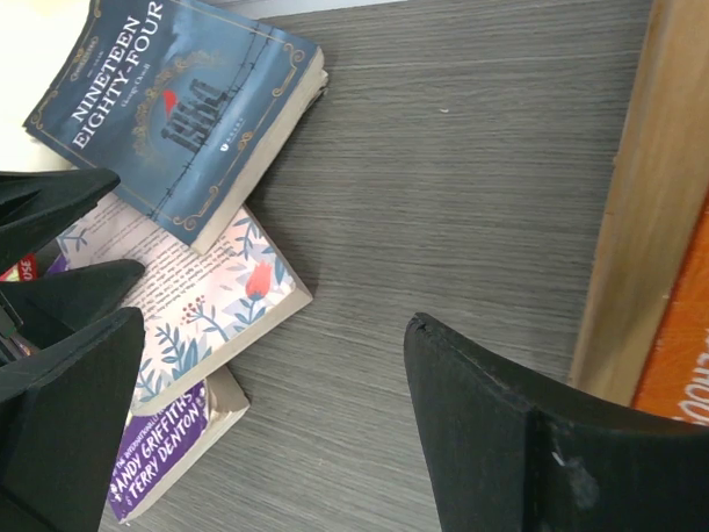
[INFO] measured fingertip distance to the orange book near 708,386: 10.5cm
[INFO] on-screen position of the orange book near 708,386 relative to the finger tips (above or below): below
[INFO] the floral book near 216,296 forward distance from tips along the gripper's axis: 9.8cm
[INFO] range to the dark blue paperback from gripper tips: 24.3cm
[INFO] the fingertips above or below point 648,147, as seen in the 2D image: below
